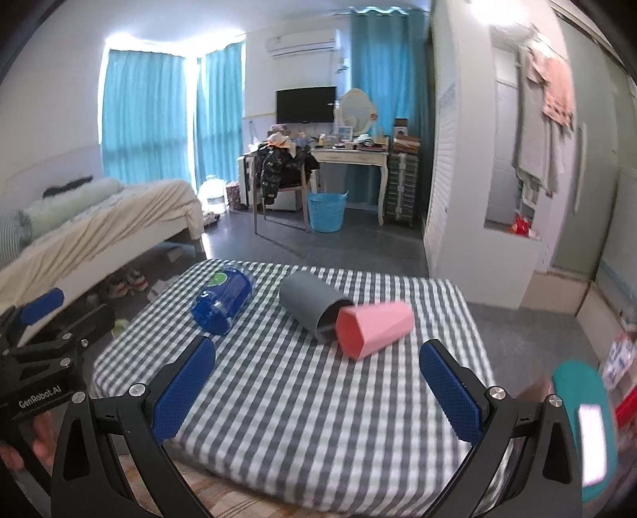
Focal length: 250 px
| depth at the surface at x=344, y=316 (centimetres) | 30 |
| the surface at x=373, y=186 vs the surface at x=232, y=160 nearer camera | surface at x=373, y=186 |
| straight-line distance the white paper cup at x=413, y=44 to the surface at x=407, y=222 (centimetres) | Not in the image |
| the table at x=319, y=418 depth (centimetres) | 23 |
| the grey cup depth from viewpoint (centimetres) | 31 |
